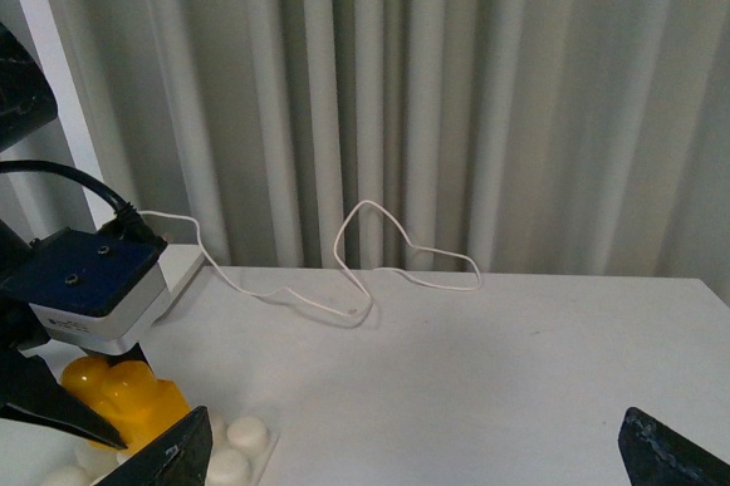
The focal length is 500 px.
### The yellow block - right of the hand or not?
no

### Distance the end effector must still advance to come level with the yellow block (cm)?
13.0 cm

